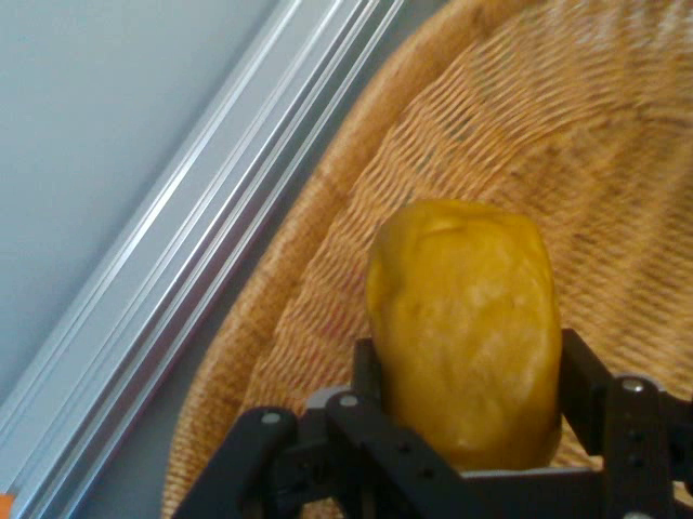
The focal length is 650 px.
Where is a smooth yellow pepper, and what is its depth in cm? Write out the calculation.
Location: (462, 308)
Opposite edges: (374, 336), (560, 333)
Span in pixels = sqrt((560 - 374)^2 + (336 - 333)^2) = 186 px
True span: about 4.6 cm
Depth = focal length * true span / span in pixels = 650 * 4.6 / 186 = 16.1 cm
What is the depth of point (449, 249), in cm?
16.5
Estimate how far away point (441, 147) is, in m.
0.297
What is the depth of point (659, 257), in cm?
28.1
